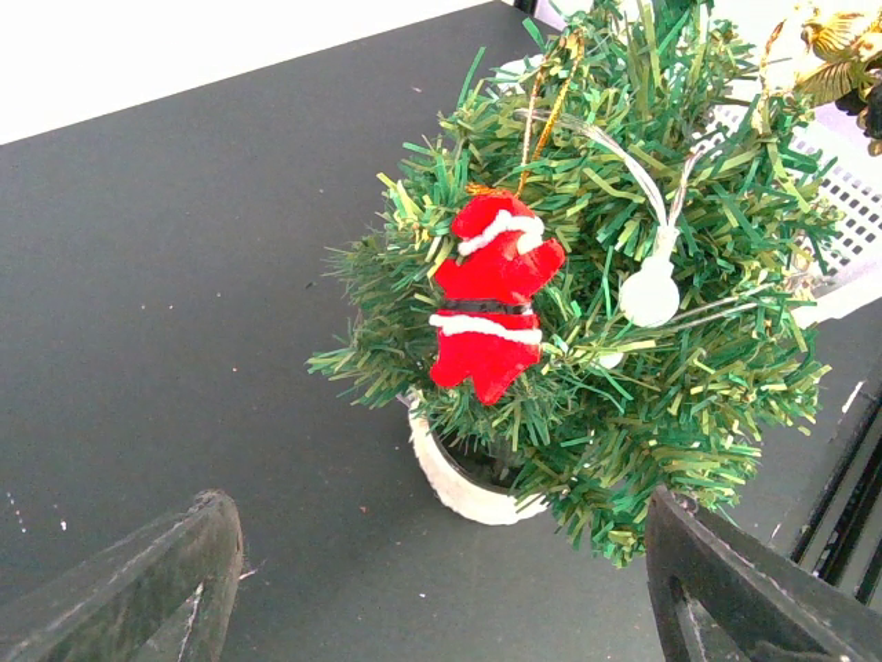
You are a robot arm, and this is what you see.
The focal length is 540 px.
Q1. If you walked around to the far side and faced the camera, would the white ball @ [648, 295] be on your left or right relative to the red Santa?
A1. Left

Q2. Suppose the picture is spun 180°: on which side of the white ball does the red Santa land, right or left?
A2. Right

